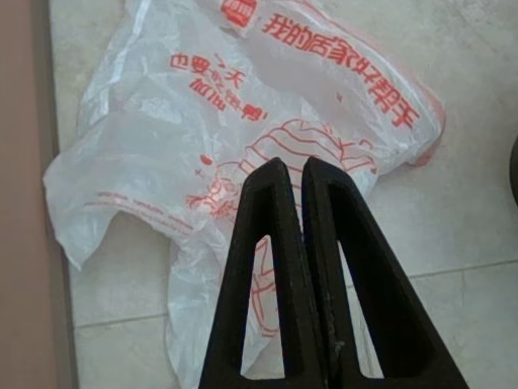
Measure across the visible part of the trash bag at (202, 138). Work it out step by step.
Physical size ≈ 38.1 cm
Endpoints: (76, 267), (325, 14)
Apparent size = √((325 - 76)² + (267 - 14)²) = 355 px
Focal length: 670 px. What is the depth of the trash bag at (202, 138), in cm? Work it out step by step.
Depth = focal length · physical size / apparent size = 670 · 38.1 / 355 = 71.9 cm
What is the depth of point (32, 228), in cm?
64.5
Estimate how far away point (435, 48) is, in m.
0.808
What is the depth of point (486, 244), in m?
0.724
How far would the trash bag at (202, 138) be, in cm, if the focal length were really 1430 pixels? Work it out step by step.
Depth = focal length · physical size / apparent size = 1430 · 38.1 / 355 = 153.5 cm
